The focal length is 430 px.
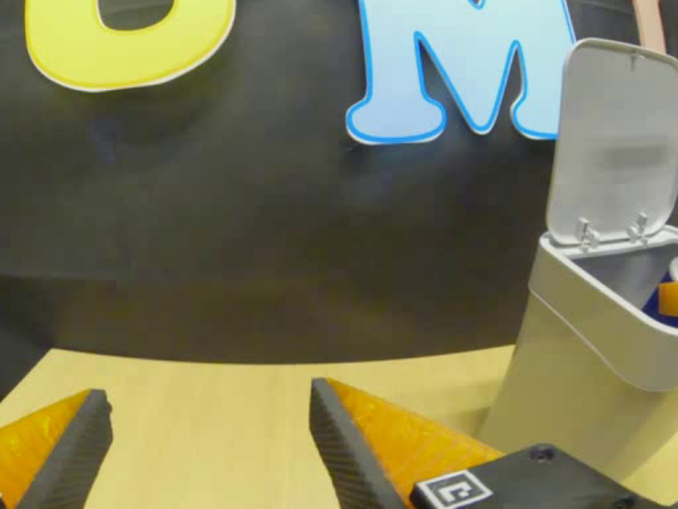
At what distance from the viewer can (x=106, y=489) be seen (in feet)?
1.186

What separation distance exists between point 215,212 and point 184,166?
0.076 m

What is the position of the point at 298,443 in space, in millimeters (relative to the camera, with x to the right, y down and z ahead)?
(-32, 266, 481)

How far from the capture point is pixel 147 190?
484 millimetres

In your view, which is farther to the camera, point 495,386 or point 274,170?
point 495,386

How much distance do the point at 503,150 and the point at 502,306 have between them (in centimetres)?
25.4

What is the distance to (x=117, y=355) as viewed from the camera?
577 millimetres

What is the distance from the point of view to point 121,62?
16.21 inches

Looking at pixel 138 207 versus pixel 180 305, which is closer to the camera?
pixel 138 207

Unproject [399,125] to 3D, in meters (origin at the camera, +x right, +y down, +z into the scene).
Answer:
(0.081, -0.174, 0.498)

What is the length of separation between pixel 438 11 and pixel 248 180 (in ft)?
1.173

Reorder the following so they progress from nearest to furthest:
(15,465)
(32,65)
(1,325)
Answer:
1. (15,465)
2. (32,65)
3. (1,325)

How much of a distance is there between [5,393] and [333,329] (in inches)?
23.51

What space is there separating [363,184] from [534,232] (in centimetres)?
26.8

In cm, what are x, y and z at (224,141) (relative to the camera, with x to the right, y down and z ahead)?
(-13.5, -15.5, 48.0)

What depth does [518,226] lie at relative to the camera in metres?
0.560

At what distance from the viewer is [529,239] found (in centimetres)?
56.9

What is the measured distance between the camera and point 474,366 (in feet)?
2.044

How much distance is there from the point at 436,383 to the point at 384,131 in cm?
40.0

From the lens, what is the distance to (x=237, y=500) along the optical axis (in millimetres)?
387

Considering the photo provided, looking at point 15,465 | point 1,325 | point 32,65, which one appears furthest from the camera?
point 1,325

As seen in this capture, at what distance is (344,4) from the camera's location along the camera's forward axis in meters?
0.448

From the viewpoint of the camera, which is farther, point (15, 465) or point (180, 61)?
point (180, 61)
